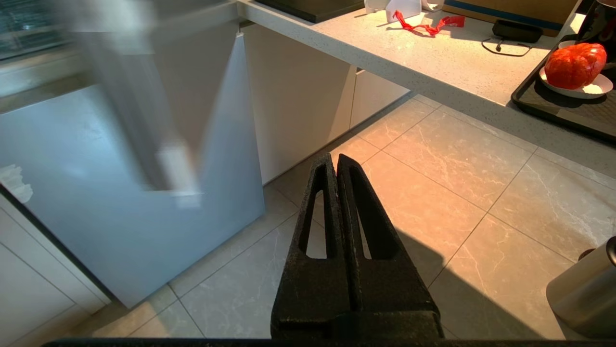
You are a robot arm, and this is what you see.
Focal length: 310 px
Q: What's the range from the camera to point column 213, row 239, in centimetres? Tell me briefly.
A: Maybe 122.7 cm.
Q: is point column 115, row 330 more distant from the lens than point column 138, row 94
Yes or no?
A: yes
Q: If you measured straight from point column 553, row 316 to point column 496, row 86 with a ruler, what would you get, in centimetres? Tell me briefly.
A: 104.3 cm or so.
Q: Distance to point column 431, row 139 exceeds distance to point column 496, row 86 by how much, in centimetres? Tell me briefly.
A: Something like 122.7 cm.
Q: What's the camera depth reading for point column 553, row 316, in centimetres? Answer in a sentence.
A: Its depth is about 112.3 cm.
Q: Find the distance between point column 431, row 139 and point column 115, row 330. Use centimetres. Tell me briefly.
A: Close to 168.9 cm.
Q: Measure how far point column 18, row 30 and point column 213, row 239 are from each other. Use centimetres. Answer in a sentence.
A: It comes to 83.5 cm.
